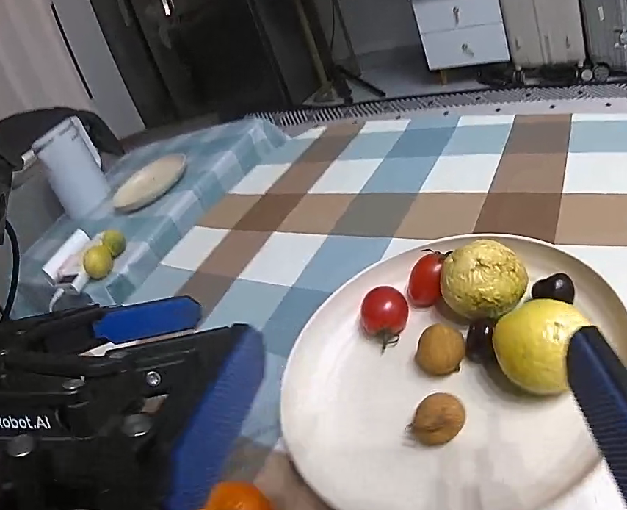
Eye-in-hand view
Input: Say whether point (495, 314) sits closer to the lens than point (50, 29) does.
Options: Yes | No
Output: Yes
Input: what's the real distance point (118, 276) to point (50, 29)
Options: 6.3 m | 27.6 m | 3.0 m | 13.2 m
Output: 3.0 m
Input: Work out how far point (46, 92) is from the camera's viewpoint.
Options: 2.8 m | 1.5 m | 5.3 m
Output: 2.8 m
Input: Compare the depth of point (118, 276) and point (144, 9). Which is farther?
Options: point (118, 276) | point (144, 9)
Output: point (144, 9)
